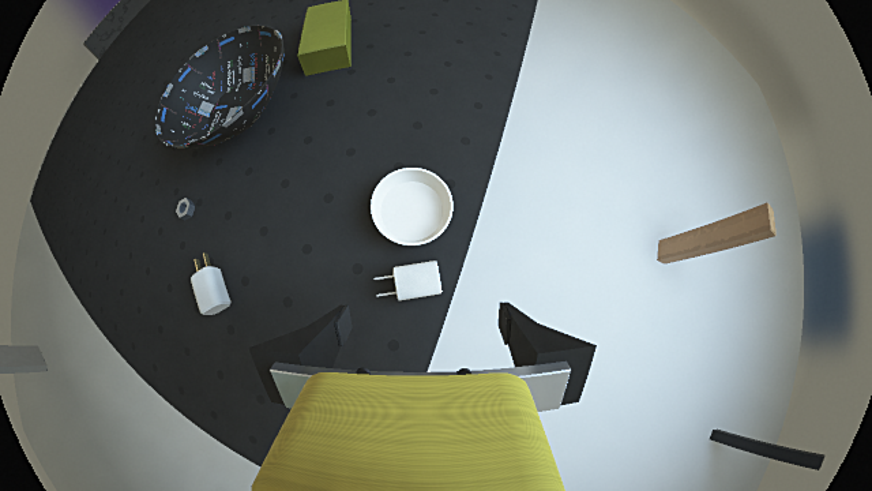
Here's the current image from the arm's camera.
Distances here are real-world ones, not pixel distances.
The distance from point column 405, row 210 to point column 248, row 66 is 26.8 cm.
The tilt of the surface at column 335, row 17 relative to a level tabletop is 0°.
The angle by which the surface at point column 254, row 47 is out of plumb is 33°.
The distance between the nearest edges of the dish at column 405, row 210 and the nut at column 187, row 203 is 20.0 cm.
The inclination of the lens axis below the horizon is 78°.
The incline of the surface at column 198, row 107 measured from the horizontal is 49°.
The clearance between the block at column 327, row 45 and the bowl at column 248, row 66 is 1.7 cm.
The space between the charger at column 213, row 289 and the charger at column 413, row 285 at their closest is 13.7 cm.
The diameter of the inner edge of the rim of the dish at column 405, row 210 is 6.2 cm.
